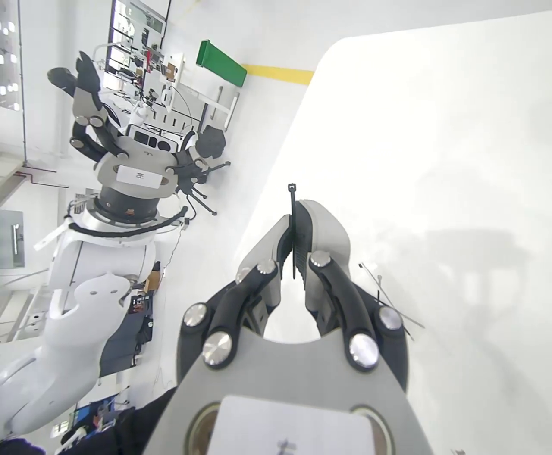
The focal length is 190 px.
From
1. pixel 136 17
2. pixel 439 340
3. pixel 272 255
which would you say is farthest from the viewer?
pixel 136 17

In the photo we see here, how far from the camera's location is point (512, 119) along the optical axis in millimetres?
183

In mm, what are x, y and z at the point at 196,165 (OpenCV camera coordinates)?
(-122, -60, 241)

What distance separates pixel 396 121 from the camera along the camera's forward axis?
0.858ft

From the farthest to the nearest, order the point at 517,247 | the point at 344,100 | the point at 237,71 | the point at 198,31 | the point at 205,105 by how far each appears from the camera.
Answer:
the point at 198,31
the point at 205,105
the point at 237,71
the point at 344,100
the point at 517,247

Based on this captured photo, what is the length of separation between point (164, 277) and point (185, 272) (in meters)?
1.11

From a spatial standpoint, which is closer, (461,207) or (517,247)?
(517,247)

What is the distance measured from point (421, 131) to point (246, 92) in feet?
7.98

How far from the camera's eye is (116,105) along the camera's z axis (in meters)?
2.04

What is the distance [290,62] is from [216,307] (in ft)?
6.72

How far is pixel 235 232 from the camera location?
197.0 centimetres

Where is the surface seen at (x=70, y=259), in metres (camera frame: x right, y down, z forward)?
(-0.260, 0.055, 0.225)

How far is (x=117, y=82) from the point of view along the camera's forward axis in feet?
14.94

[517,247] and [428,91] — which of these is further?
[428,91]

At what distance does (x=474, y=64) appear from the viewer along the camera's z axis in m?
0.21

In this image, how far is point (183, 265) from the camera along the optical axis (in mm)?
3017

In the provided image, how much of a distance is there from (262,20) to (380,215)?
2824mm

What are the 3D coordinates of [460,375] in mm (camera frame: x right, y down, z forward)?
(161, 156, 184)

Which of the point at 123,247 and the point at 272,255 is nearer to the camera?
the point at 272,255

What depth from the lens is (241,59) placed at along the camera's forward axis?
237.1cm

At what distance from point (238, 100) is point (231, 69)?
0.979 feet

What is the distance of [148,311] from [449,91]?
16.999ft

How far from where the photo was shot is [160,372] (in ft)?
9.94
